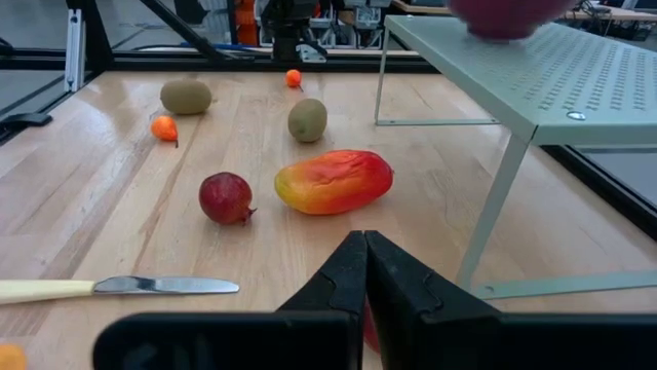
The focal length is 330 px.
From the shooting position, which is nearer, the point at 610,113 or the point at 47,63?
the point at 610,113

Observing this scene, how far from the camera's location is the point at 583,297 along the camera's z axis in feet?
0.892

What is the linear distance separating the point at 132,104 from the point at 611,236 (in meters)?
0.675

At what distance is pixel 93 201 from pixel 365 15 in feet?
7.533

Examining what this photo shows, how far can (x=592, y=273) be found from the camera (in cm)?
29.4

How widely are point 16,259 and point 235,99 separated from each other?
15.00 inches

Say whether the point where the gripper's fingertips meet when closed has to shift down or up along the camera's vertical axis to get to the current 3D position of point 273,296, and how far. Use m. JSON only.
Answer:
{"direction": "down", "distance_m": 0.070}

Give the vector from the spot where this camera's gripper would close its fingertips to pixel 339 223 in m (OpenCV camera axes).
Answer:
(-0.002, 0.019, 0.223)

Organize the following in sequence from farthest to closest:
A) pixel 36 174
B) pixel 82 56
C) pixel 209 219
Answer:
1. pixel 82 56
2. pixel 36 174
3. pixel 209 219

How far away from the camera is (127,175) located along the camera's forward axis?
1.252 ft

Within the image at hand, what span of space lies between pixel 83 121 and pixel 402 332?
58.0cm

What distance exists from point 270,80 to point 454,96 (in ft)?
1.185

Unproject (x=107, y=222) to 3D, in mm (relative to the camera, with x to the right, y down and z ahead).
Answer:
(-217, 36, 318)

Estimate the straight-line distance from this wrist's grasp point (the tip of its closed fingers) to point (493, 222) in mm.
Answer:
153

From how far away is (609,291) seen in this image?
0.279 meters

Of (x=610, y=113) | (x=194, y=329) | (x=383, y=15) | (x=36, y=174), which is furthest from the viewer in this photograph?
(x=383, y=15)

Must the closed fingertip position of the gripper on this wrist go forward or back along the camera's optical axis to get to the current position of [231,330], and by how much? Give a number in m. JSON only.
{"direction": "back", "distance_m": 0.075}

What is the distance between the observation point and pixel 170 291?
10.16 inches

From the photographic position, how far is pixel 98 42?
0.632 meters

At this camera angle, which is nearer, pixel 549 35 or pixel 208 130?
pixel 549 35

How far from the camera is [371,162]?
1.107ft

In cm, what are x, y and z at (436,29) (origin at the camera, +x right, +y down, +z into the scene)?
(11.8, -17.4, 36.5)

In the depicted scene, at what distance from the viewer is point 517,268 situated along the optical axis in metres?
0.295

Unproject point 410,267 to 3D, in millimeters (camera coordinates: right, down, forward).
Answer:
(18, 19, 76)

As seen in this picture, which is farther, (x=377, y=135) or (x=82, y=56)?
(x=82, y=56)

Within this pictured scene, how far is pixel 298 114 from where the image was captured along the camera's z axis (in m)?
0.442

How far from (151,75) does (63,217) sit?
1.417ft
